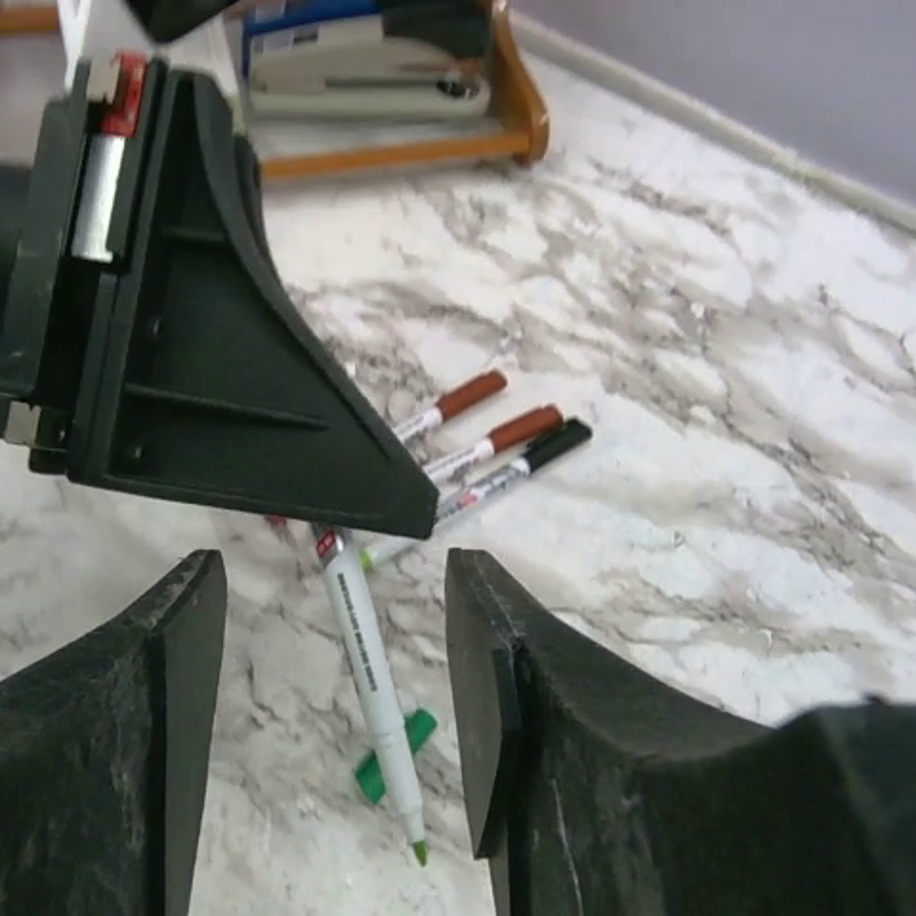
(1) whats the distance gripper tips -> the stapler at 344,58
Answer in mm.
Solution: 433 millimetres from the fingertips.
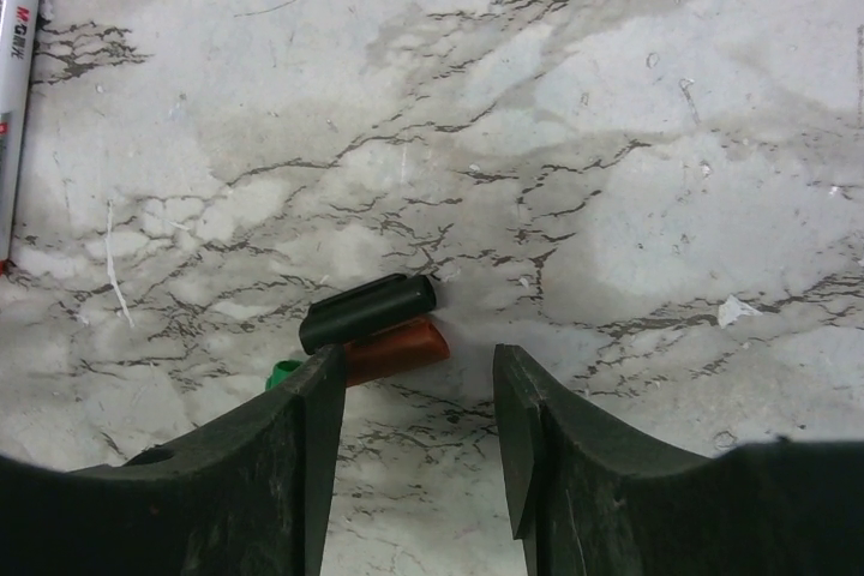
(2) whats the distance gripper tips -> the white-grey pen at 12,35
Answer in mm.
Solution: 158 millimetres from the fingertips.
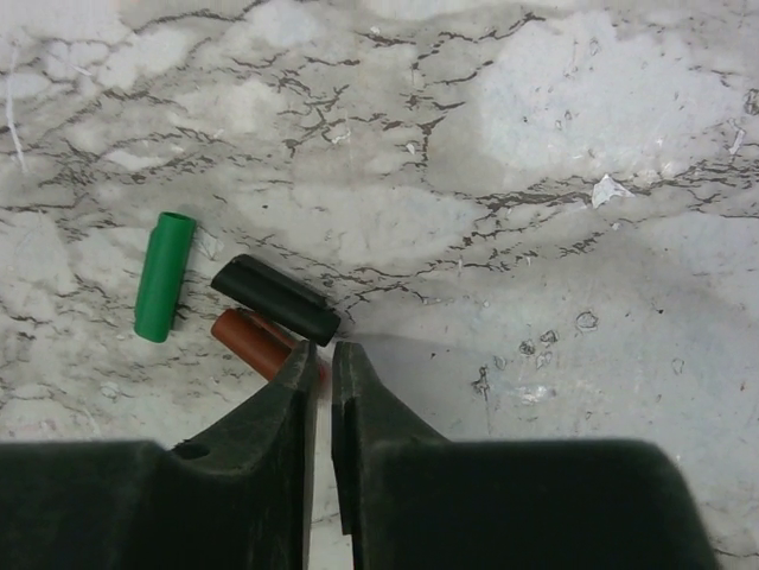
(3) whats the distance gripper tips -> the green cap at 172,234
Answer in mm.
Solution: 62 millimetres from the fingertips.
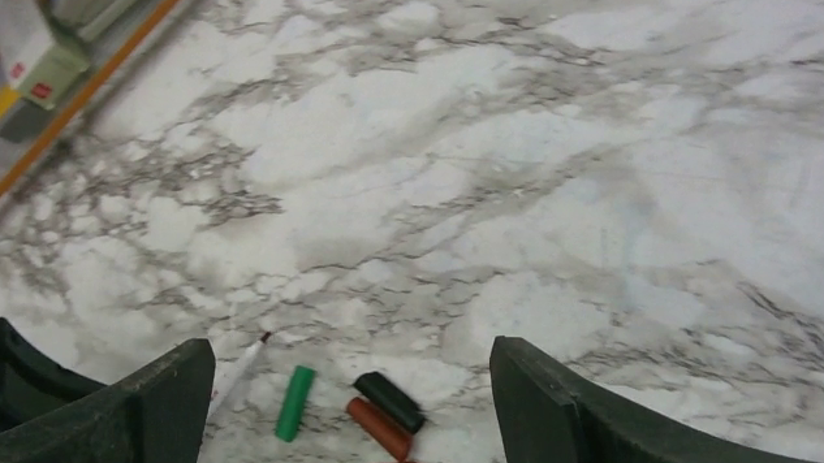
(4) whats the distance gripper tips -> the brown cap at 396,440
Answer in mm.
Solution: 149 millimetres from the fingertips.
